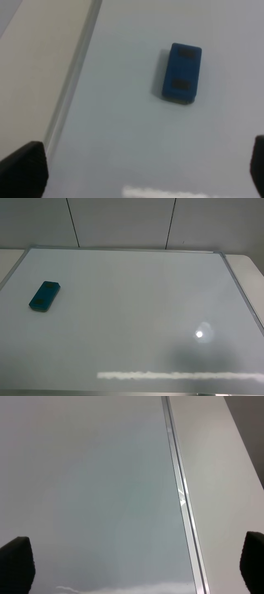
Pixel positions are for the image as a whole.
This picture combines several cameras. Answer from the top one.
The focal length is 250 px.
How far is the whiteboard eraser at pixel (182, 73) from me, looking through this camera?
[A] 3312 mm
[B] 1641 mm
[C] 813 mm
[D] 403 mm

D

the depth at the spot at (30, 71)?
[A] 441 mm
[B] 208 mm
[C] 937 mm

A

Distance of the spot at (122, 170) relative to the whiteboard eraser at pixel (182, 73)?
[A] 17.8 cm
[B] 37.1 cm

A

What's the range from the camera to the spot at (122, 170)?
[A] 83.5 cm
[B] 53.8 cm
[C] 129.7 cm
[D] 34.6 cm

D

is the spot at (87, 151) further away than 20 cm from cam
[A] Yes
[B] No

A

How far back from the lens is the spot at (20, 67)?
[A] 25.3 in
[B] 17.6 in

B

